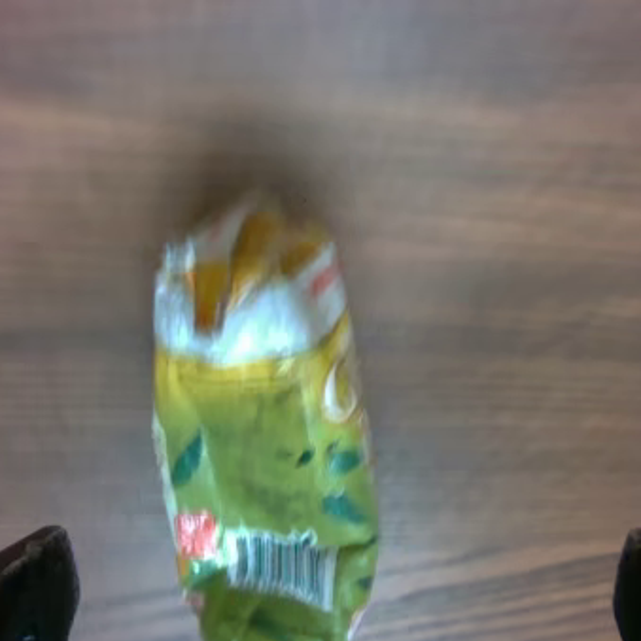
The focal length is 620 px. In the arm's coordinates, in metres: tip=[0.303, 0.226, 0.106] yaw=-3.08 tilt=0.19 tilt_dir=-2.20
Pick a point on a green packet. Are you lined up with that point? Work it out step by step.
Green packet: at (261, 424)
Where the gripper would land: (313, 408)
Gap right in the picture ≈ -0.013 m
Gap up in the picture ≈ -0.004 m
Picture right, in the arm's axes = (cos(yaw), sin(yaw)) = (cos(-3.08), sin(-3.08)) = (-0.998, -0.062)
Picture up, in the arm's axes = (-sin(yaw), cos(yaw)) = (0.062, -0.998)
Move = gap right × picture right + gap up × picture up = -0.013 × (-0.998, -0.062) + (-0.004) × (0.062, -0.998) = (0.013, 0.005) m
Target = tip + move = (0.303, 0.226) + (0.013, 0.005) = (0.316, 0.231) m
Distance to move = √(0.013² + 0.005²) = 0.014 m
Lined up (within 0.02 m)? 0.014 < 0.02, so yes
